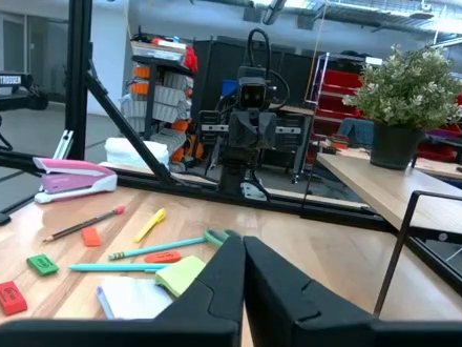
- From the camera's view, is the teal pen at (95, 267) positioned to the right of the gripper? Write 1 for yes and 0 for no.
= 0
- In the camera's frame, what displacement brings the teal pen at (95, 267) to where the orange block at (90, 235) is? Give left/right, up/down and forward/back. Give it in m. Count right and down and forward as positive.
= [-0.033, -0.031, 0.082]
